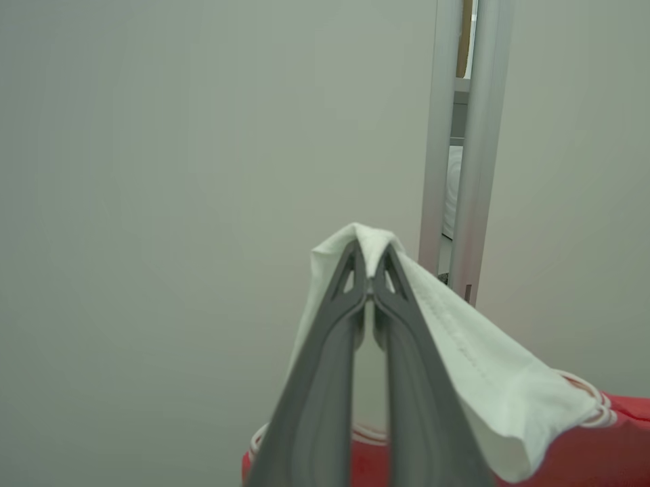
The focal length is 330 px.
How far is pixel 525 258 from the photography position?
1.324 feet

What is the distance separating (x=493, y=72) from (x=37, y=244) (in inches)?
20.95

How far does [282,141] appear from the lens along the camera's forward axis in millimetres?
359

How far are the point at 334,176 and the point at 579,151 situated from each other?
303 millimetres

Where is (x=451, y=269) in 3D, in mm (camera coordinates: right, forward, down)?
(162, 410, 33)

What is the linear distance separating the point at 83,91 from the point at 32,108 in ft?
0.17

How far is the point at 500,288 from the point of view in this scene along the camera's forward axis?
412 mm

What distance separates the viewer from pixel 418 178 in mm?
378

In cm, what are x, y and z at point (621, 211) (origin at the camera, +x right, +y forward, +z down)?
(39.3, 39.4, -4.2)

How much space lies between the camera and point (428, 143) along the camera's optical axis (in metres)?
0.37

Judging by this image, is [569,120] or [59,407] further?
[59,407]

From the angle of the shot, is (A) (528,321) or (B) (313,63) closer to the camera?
(B) (313,63)

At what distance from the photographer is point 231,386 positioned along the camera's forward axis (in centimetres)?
43.4

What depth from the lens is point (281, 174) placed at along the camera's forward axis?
36.8 cm

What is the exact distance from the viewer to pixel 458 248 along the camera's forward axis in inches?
15.82

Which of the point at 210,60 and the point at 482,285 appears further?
the point at 482,285

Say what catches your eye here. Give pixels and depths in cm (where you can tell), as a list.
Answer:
- garment [500,392]
- metal post [467,148]: 37.1 cm

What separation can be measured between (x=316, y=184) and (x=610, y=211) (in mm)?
385
